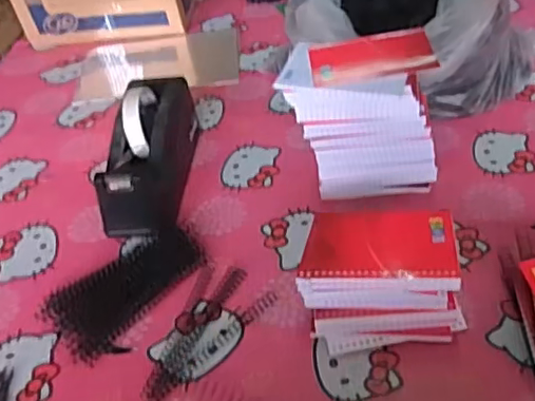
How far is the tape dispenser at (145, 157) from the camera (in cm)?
70.6
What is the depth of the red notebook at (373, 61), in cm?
63.0
